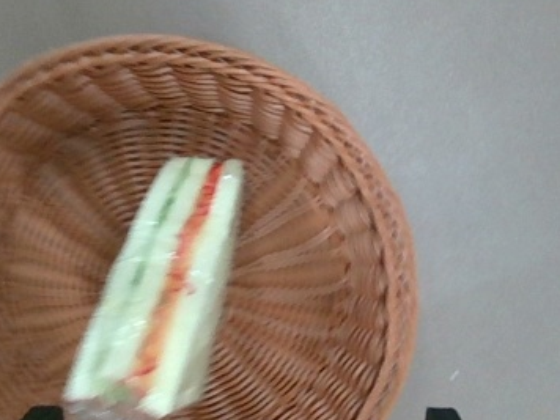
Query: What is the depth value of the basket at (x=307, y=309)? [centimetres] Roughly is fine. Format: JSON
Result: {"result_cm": 38}
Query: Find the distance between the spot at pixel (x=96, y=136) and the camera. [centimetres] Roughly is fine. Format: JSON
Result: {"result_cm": 37}
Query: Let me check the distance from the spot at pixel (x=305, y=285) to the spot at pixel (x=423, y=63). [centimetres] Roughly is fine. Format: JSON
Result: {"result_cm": 15}
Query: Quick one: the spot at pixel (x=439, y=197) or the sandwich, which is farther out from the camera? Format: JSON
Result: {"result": "spot at pixel (x=439, y=197)"}
